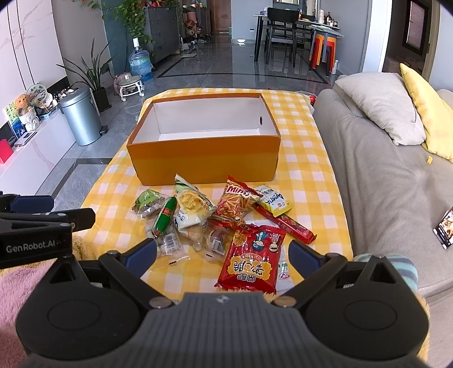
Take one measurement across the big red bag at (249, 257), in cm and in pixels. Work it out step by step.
Actual size ≈ 8.1 cm
Edge pixels: (225, 254), (278, 262)
Size in pixels = √((278 − 225)² + (262 − 254)²) = 54 px
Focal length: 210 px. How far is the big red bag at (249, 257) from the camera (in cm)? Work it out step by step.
Distance = focal length × actual size ÷ size in pixels = 210 × 8.1 ÷ 54 = 31.5 cm
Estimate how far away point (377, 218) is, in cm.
45.1
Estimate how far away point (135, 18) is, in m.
1.80
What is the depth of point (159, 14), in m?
2.13
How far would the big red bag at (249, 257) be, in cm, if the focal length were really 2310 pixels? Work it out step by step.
Distance = focal length × actual size ÷ size in pixels = 2310 × 8.1 ÷ 54 = 346.5 cm
